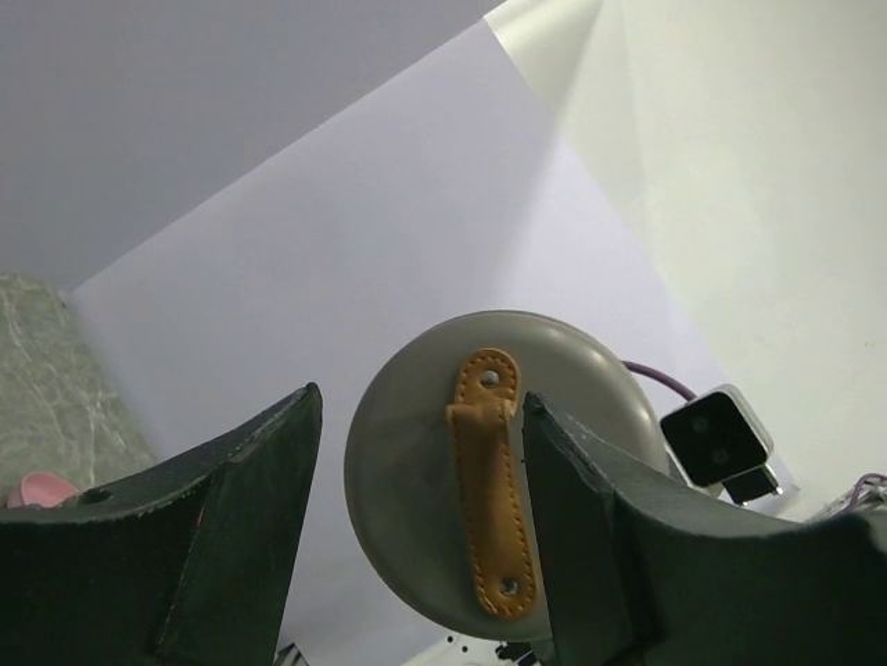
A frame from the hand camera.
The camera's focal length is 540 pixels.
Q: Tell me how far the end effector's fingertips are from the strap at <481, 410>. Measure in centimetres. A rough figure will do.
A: The strap at <481, 410> is 2cm away.
